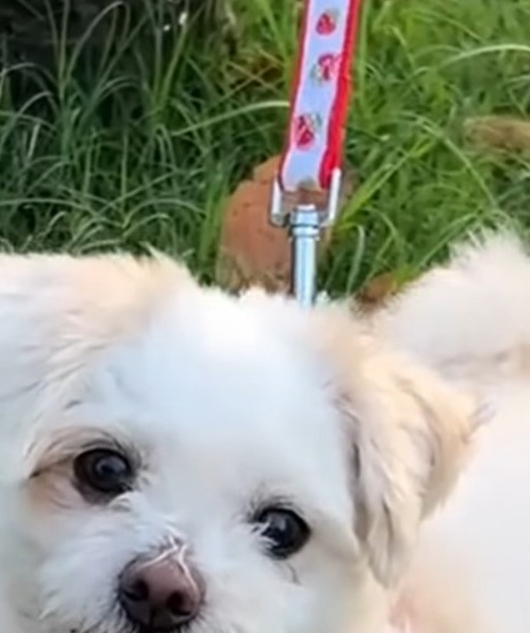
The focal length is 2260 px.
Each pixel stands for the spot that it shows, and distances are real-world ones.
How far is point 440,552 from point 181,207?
884 mm

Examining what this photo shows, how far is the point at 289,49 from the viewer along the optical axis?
10.5 feet

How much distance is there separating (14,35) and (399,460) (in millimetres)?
1372

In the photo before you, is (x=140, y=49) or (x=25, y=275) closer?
(x=25, y=275)

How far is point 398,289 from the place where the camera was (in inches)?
115

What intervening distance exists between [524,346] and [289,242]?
447mm

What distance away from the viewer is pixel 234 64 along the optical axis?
3.18m

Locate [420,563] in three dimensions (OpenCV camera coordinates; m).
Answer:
(0.15, 0.25, 2.24)

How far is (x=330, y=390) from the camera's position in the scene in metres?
1.85

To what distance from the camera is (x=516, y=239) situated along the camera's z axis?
9.40 ft

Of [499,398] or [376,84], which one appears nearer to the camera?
[499,398]

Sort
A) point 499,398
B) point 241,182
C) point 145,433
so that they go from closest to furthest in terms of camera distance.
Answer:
1. point 145,433
2. point 499,398
3. point 241,182

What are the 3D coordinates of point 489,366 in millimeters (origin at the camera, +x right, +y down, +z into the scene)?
(253, 57, 2554)

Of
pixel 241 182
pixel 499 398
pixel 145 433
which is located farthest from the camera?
pixel 241 182

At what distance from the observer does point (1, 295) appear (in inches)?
74.9

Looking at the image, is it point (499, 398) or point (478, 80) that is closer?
point (499, 398)

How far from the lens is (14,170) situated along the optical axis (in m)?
3.02

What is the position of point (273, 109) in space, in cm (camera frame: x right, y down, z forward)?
(1, -29, 313)

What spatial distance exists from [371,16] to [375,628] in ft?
5.21

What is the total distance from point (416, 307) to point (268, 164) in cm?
59

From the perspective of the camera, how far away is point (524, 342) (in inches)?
100

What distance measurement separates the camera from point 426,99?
3.27 metres

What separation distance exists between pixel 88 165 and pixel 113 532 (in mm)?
1318
